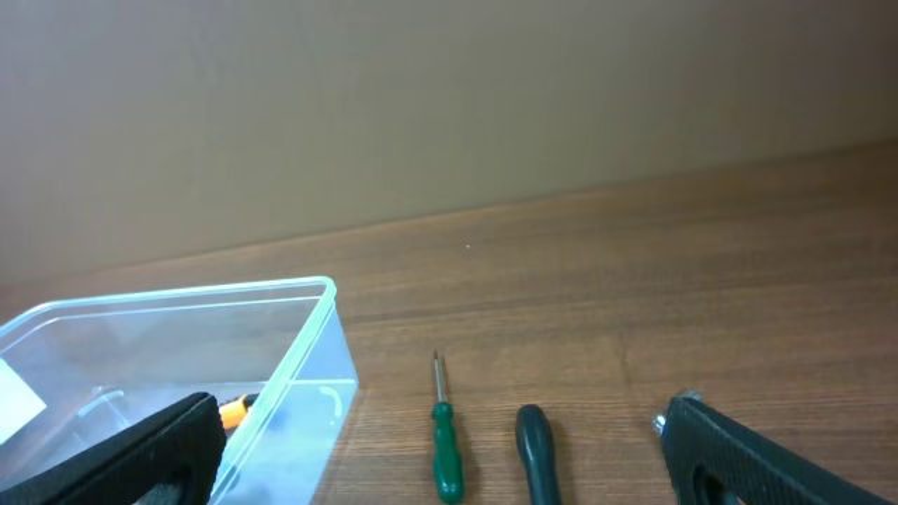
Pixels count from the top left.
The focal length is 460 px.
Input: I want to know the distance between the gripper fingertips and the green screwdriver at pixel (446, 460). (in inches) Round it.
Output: 8 in, roughly.
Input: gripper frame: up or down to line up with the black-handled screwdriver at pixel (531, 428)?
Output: Go down.
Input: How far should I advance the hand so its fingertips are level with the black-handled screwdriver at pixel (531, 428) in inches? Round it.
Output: Close to 6 in.
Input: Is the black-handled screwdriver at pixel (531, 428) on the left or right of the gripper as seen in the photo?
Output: It's right for the black-handled screwdriver at pixel (531, 428).
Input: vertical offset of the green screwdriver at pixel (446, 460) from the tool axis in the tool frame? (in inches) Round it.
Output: Move 6 in down.
